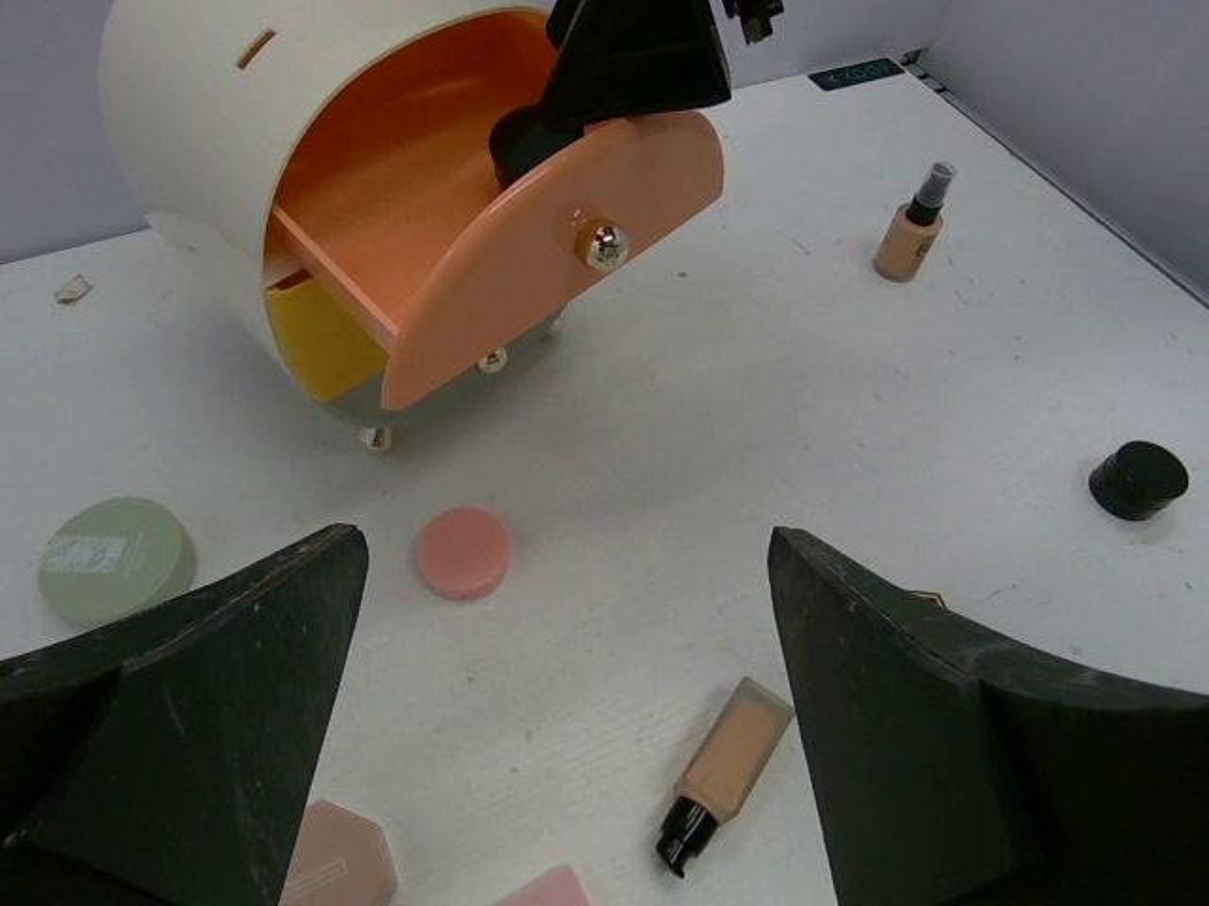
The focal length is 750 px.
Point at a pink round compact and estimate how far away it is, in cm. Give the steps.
Location: (463, 548)
Endpoints: (416, 553), (510, 553)
Size in the image = 510 - 416 = 94 px
Real size: about 5.6 cm
Depth = focal length * real size / size in the image = 750 * 5.6 / 94 = 44.7 cm
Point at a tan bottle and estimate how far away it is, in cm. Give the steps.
Location: (917, 225)
Endpoints: (890, 278), (947, 164)
Size in the image = sqrt((947 - 890)^2 + (278 - 164)^2) = 127 px
Real size: about 9.3 cm
Depth = focal length * real size / size in the image = 750 * 9.3 / 127 = 54.9 cm
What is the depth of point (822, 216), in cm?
65.2
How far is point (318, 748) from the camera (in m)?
0.128
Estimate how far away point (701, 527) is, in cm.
47.7
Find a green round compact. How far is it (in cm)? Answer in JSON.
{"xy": [119, 557], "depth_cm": 41.5}
